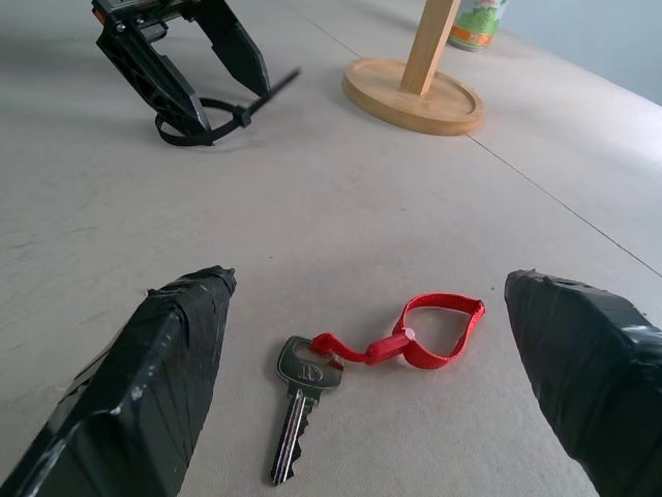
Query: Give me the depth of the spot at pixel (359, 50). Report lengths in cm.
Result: 42.5 centimeters
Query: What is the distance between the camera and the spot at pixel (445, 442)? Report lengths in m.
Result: 0.141 meters
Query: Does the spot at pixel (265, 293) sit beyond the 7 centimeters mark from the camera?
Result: yes
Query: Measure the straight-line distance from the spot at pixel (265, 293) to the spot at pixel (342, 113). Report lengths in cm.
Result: 18.8 centimeters
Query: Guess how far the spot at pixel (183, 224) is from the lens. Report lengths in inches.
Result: 7.5 inches
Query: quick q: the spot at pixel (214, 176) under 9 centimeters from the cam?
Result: no
